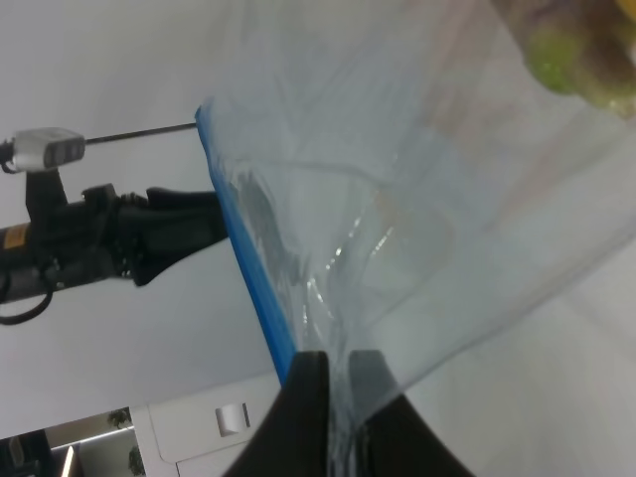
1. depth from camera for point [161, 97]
about 25.4 inches
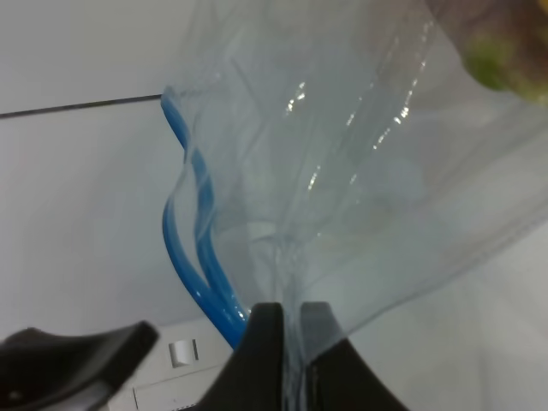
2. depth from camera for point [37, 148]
about 25.0 inches
